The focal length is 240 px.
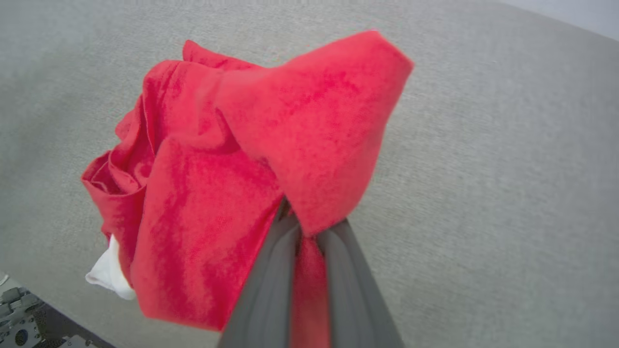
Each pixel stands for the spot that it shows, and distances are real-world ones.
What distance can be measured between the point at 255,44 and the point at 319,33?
7.0cm

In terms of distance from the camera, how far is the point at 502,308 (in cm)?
16.9

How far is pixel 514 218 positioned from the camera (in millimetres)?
187

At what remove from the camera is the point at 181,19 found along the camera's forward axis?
10.27 inches

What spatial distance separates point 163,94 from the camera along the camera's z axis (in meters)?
0.184

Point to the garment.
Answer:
(217, 183)

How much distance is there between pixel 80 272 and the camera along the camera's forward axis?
7.53 inches

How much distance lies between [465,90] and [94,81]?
374mm

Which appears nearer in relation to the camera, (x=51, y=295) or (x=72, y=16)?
(x=51, y=295)

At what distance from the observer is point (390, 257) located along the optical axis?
0.181 m

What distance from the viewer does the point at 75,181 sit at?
8.21 inches

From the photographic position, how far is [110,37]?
0.254 metres

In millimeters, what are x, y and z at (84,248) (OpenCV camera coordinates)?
(-191, 67, 194)

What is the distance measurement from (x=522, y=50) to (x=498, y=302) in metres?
0.264

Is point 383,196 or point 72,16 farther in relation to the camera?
point 72,16

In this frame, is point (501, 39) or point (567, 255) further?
point (501, 39)

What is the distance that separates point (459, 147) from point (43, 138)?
39.4 centimetres

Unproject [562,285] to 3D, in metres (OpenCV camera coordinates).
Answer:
(0.199, 0.090, 0.171)
